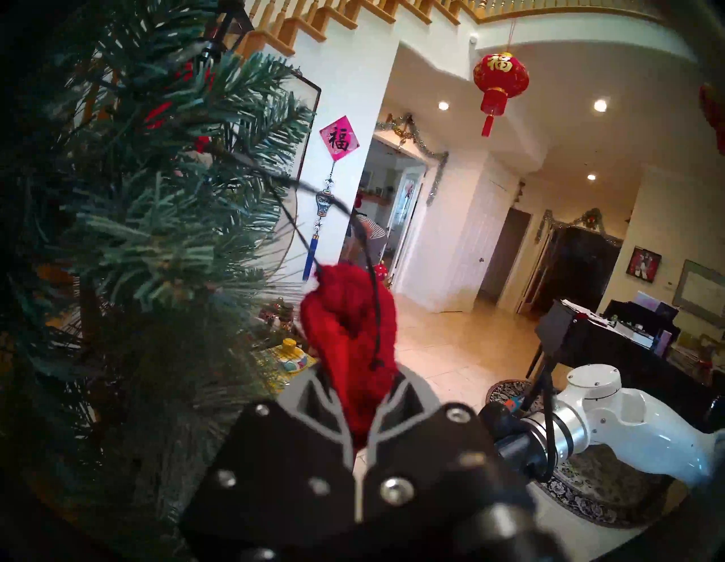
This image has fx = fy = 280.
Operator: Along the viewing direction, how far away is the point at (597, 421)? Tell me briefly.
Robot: In this image, the depth of the point at (597, 421) is roughly 0.294 m.
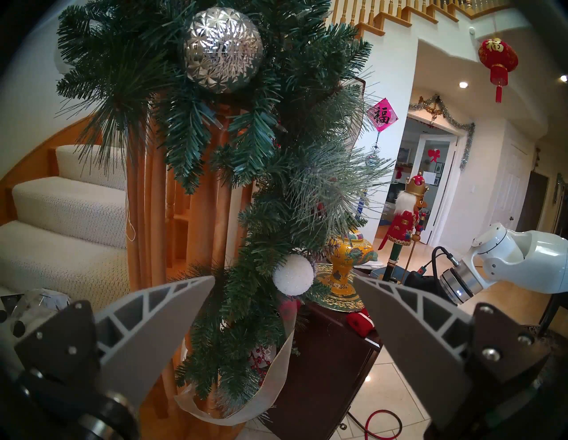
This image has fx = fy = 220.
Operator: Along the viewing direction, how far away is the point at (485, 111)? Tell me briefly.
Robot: In this image, the depth of the point at (485, 111) is roughly 2.545 m.
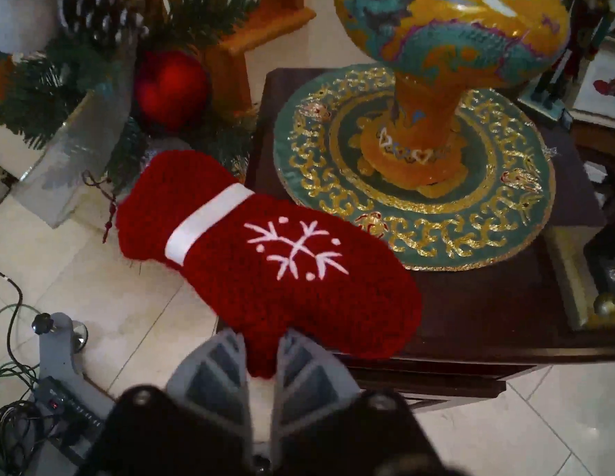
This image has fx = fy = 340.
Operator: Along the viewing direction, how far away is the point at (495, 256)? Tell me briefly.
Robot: In this image, the depth of the point at (495, 256) is roughly 0.254 m.
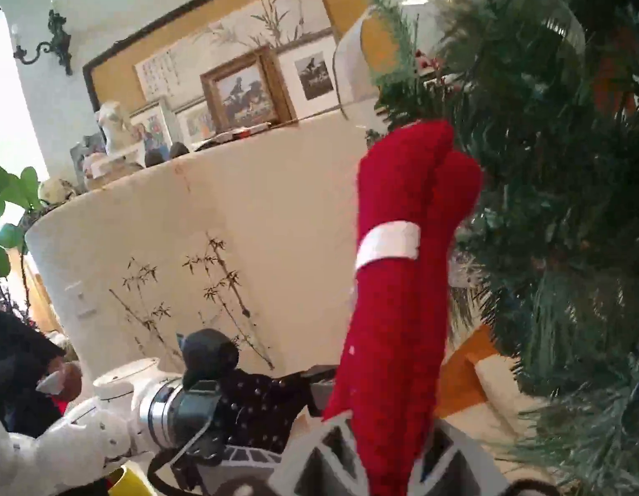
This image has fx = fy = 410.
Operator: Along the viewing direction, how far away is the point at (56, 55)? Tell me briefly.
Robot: In this image, the depth of the point at (56, 55) is roughly 2.030 m.
